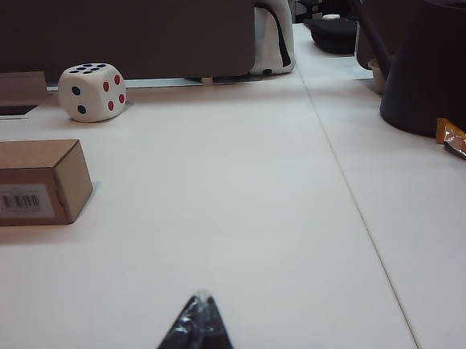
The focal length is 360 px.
lateral move to align with the box seen at (32, 182) (cm; use signs: + is right)	-19.2
measured depth of the box seen at (32, 182) (cm)	35.5
